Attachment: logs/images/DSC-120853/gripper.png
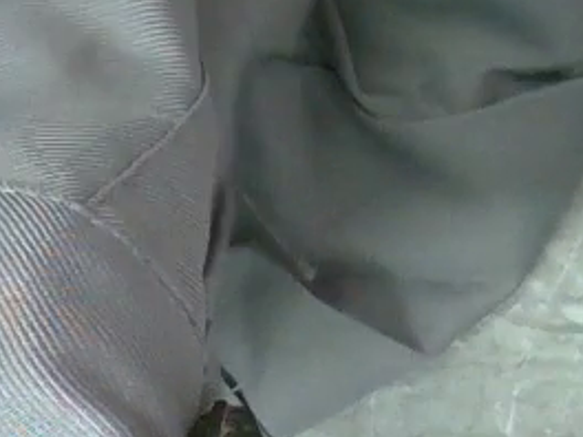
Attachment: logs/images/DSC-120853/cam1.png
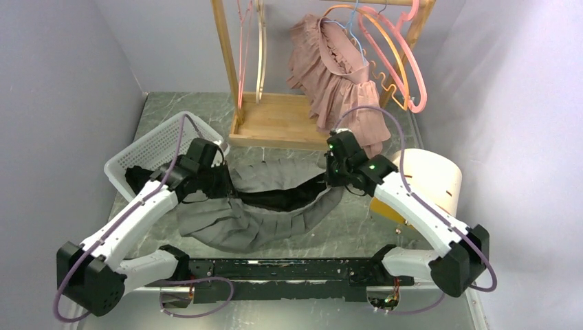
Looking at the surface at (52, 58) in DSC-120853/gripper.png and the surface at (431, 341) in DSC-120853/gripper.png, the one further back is the surface at (431, 341) in DSC-120853/gripper.png.
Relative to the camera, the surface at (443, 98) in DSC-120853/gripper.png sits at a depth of 28 cm.
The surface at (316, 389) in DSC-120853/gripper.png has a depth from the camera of 29 cm.
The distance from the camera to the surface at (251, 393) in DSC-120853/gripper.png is 29 cm.
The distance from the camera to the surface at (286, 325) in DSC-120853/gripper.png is 28 cm.
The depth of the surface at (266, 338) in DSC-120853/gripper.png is 28 cm.
